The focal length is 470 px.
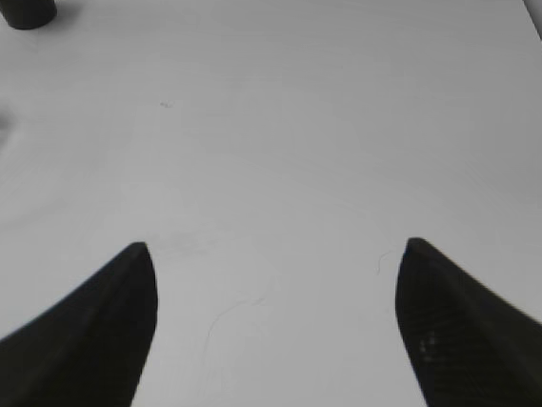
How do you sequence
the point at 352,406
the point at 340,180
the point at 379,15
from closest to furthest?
the point at 352,406
the point at 340,180
the point at 379,15

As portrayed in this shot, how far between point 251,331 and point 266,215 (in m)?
0.10

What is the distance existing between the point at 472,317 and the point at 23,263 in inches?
14.38

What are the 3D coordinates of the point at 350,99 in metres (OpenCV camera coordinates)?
(0.079, -0.104, 0.463)

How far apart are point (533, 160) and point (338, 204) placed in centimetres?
18.4

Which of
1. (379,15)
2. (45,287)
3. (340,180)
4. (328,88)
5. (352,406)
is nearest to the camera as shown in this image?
(352,406)

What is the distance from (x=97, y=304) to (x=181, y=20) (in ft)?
1.68

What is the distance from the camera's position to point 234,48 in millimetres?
512

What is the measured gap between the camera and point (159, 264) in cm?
36.5

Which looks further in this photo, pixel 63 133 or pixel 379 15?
pixel 379 15

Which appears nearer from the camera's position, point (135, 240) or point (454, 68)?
point (135, 240)

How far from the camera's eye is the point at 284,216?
1.271 ft

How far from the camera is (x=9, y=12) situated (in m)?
0.52

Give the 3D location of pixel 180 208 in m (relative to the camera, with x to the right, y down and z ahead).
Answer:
(-0.076, 0.004, 0.395)

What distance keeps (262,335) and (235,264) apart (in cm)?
5.9

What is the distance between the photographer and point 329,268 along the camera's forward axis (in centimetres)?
36.1

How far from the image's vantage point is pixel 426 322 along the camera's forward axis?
10.3 centimetres

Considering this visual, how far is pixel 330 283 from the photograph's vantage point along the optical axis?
1.160ft

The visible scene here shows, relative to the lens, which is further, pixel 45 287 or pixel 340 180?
pixel 340 180

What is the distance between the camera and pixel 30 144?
0.44 meters

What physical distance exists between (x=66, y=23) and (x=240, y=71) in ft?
0.73

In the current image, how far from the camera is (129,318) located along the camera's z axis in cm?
10.3

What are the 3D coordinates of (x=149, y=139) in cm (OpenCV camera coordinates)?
(-11.4, -6.0, 43.9)
